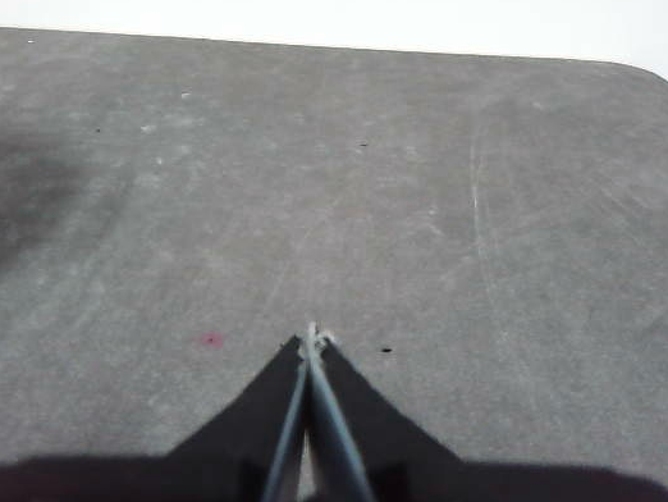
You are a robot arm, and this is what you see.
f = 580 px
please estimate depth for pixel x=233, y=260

Roughly 0.348 m from the viewpoint.

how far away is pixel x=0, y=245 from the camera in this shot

It's roughly 0.342 m from the lens.

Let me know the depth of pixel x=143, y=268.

Pixel x=143, y=268 sits about 0.335 m away.

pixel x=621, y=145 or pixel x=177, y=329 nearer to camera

That's pixel x=177, y=329.

